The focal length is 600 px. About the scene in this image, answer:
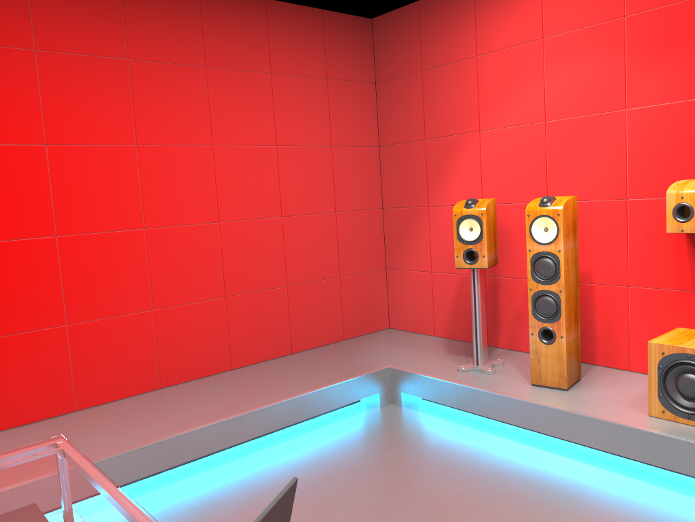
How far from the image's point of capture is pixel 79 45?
3.36 meters

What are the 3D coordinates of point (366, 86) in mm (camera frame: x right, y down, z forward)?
(153, -1378, 4763)

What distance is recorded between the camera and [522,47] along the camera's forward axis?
3796mm

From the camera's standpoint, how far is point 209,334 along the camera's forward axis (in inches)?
156

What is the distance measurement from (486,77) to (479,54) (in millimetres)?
174

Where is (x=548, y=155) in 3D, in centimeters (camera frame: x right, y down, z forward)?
(125, -66, 375)

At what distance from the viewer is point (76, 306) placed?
134 inches

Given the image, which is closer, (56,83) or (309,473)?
(309,473)

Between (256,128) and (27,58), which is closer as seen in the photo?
(27,58)

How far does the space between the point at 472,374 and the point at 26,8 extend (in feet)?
10.5

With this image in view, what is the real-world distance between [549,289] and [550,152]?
98 cm

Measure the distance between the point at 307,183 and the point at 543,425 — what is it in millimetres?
2337

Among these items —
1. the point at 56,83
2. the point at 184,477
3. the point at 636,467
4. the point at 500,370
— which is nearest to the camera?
the point at 636,467

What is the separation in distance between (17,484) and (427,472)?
194 centimetres

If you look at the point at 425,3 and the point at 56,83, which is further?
the point at 425,3

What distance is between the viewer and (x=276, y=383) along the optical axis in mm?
3715

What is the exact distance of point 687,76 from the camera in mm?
3102

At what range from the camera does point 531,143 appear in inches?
151

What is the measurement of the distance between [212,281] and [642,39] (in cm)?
290

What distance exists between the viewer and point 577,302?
3343 millimetres

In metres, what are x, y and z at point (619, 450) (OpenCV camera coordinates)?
(1.26, 0.88, 2.79)

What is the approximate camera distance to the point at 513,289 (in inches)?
160

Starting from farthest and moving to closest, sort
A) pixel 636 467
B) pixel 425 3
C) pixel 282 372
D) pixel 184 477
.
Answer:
pixel 425 3 → pixel 282 372 → pixel 184 477 → pixel 636 467
